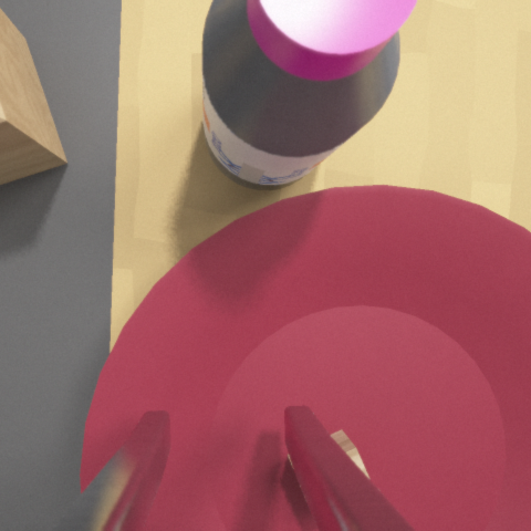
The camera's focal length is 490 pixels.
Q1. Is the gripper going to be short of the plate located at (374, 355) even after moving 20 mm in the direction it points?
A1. yes

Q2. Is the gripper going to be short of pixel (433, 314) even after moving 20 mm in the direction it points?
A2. yes

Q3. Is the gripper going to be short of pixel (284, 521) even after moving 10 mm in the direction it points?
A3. yes

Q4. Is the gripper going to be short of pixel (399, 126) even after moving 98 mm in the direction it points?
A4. no

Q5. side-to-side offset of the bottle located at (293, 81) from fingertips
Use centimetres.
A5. 1.3 right

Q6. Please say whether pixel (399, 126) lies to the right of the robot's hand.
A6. yes

